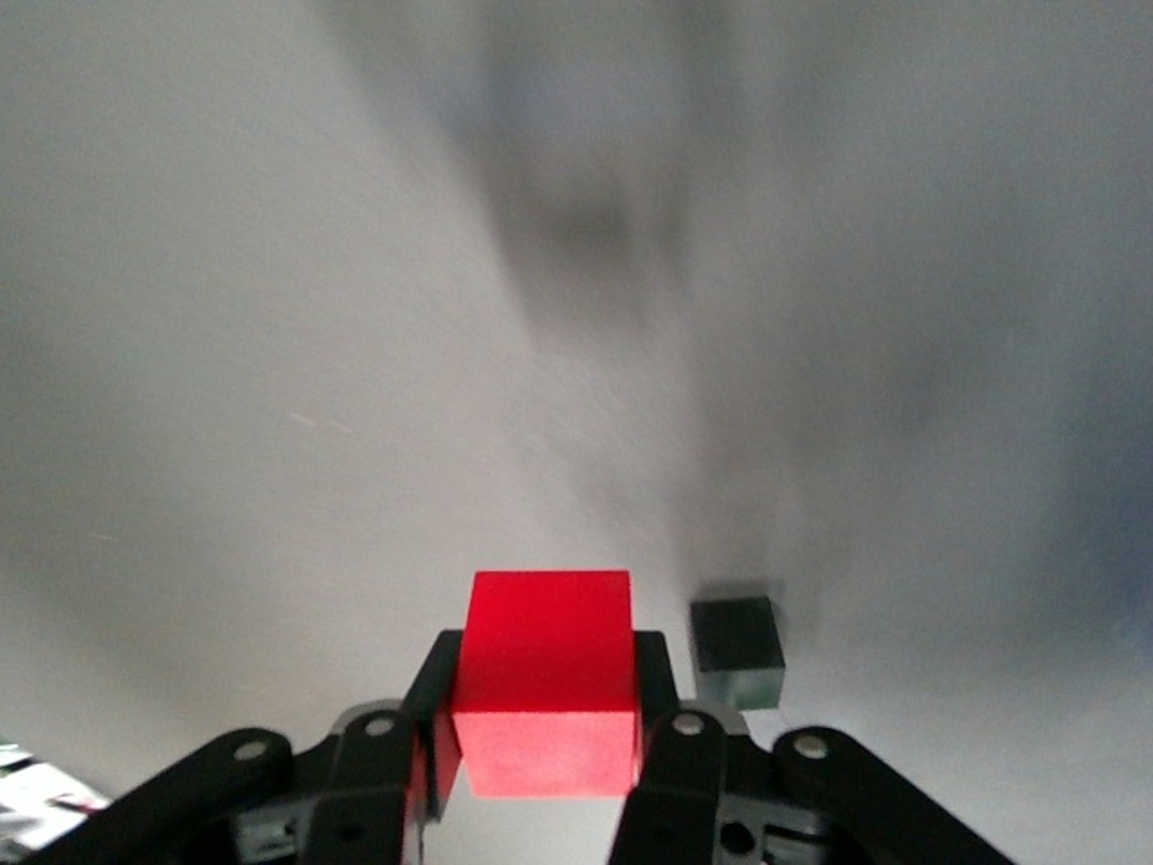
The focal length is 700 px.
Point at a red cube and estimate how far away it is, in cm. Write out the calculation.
Pixel: (548, 678)
Edge pixels: (545, 572), (545, 797)
Apparent span = 797 - 572 = 225 px
Physical span ≈ 4.8 cm
Depth = focal length * physical span / apparent span = 700 * 4.8 / 225 = 14.9 cm
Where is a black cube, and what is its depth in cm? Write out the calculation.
Pixel: (741, 651)
Edge pixels: (695, 658), (780, 650)
Apparent span = sqrt((780 - 695)^2 + (658 - 650)^2) = 85 px
Physical span ≈ 3.5 cm
Depth = focal length * physical span / apparent span = 700 * 3.5 / 85 = 28.8 cm
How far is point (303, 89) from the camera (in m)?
0.17
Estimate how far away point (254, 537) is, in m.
0.26
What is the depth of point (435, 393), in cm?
22.4
